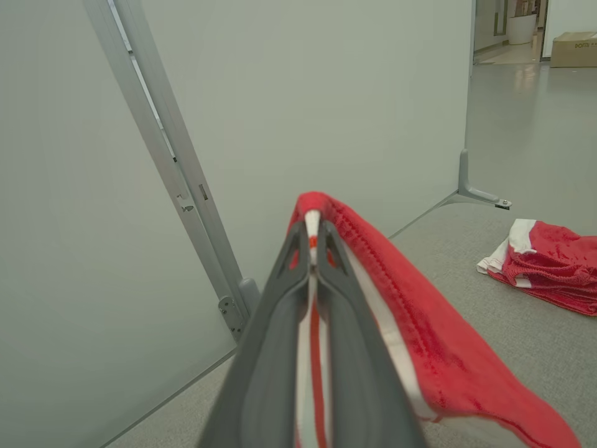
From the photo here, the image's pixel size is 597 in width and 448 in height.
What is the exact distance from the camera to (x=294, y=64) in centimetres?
51.0

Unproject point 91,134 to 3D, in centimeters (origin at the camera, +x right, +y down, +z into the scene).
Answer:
(-26.9, -11.6, 39.0)

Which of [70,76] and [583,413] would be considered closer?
[583,413]

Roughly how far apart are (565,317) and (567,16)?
3.317m

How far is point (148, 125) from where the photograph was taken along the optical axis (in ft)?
1.395

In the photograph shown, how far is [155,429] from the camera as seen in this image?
348mm

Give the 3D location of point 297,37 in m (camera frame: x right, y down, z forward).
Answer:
(-0.001, -0.314, 0.497)

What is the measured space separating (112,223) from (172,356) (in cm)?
28.0

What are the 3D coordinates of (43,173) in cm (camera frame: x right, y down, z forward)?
(-31.7, -6.2, 37.1)

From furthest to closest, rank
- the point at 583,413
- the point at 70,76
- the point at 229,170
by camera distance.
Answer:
the point at 229,170 > the point at 70,76 > the point at 583,413

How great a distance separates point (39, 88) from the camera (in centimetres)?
34.3

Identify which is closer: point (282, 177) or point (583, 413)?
point (583, 413)

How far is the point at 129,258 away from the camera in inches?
18.47

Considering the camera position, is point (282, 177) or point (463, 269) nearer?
point (463, 269)

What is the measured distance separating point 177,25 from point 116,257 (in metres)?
0.347

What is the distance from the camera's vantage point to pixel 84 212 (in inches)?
16.27

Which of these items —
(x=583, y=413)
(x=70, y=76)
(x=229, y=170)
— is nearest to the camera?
(x=583, y=413)

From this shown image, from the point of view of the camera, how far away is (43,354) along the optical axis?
43.9cm

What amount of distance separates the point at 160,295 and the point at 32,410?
248 mm

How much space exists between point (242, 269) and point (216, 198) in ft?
0.491

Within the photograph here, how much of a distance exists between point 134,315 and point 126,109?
32.3 cm

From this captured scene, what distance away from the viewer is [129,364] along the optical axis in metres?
0.524

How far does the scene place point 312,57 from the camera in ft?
1.718
